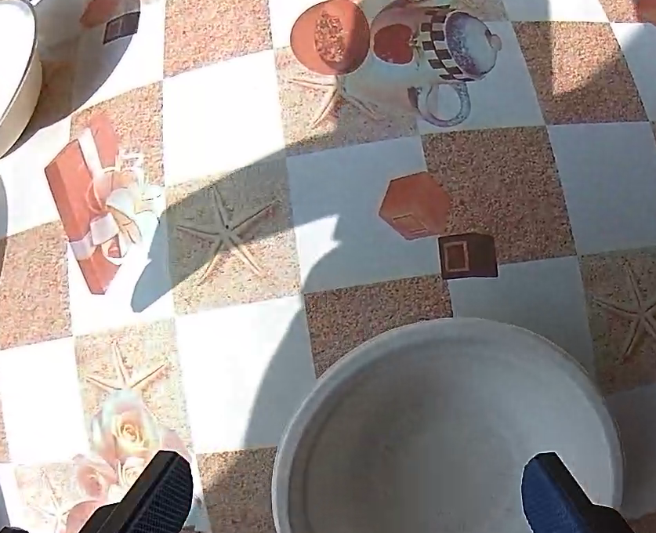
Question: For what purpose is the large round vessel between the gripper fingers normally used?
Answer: It is a bowl, which is normally used for holding or serving food.

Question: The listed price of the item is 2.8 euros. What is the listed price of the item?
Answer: The listed price of the item is 2.8 euros.

Question: Which of these is closer to the viewer: the spot at pixel (598, 129) or the spot at pixel (363, 404)?
Answer: In this photo, of the spot at pixel (598, 129) and the spot at pixel (363, 404), the one closer to the camera is the spot at pixel (363, 404).

Question: Say the depth of the spot at pixel (552, 420).
Answer: The z-distance from the camera to the spot at pixel (552, 420) is 16.5 centimetres.

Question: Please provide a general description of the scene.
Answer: The photo shows a sunlit surface with a checkered pattern decorated with printed starfish, roses and other motifs. A large empty bowl stands at the bottom, partly in shadow, and another vessel is partly visible at the upper left. Two dark gripper fingers extend into view from the bottom edge.

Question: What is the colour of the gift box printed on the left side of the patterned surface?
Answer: The printed gift box is red.

Question: For the white plate near (429, 497) and the checkered table near (352, 198), whose distance to the camera is larger?
Answer: Of the white plate near (429, 497) and the checkered table near (352, 198), the camera is farther from the checkered table.

